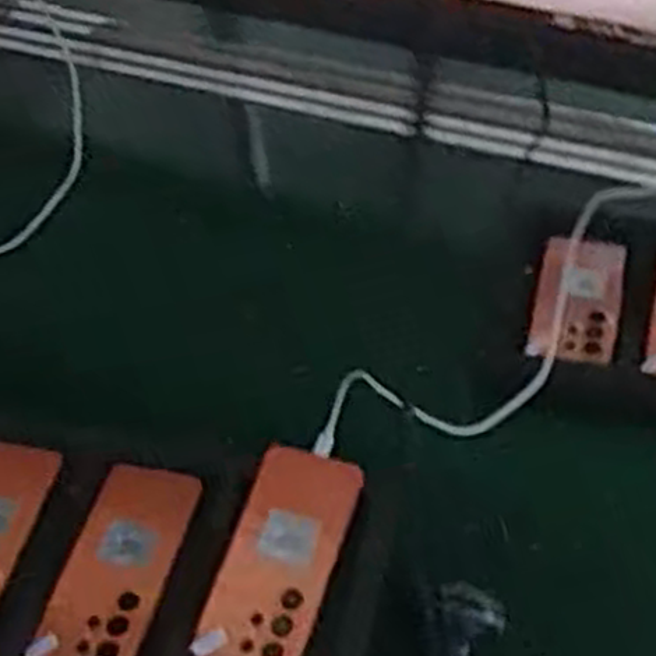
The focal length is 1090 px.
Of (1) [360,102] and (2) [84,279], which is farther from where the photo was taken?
(1) [360,102]

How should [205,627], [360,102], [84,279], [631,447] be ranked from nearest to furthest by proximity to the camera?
1. [205,627]
2. [631,447]
3. [84,279]
4. [360,102]

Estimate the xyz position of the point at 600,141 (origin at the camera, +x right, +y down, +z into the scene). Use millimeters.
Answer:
(290, -197, 1168)

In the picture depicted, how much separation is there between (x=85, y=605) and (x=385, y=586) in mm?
216

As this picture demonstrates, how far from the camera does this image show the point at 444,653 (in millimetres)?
750

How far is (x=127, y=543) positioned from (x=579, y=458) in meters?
0.355

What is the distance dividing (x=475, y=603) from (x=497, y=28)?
39.6 cm

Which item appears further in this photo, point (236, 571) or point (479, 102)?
point (479, 102)

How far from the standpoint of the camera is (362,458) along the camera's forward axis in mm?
798

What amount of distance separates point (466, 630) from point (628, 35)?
0.417 meters

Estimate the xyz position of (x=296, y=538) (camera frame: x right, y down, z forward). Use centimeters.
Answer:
(-2.3, 15.2, 77.8)

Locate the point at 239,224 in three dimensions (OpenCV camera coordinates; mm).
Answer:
(-100, -116, 1240)

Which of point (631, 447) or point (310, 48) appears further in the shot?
point (310, 48)

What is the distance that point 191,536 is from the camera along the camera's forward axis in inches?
31.52

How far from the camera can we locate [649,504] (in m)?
0.831

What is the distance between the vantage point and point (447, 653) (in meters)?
0.749

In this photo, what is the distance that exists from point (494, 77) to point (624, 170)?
0.593ft

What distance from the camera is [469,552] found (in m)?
0.781

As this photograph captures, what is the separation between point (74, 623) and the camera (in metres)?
0.762

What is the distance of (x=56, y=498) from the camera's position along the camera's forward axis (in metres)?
0.837

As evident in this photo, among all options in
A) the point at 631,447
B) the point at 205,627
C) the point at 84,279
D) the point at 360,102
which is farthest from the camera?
the point at 360,102

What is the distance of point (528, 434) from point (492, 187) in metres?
0.401

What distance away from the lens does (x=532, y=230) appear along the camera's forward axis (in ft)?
3.609
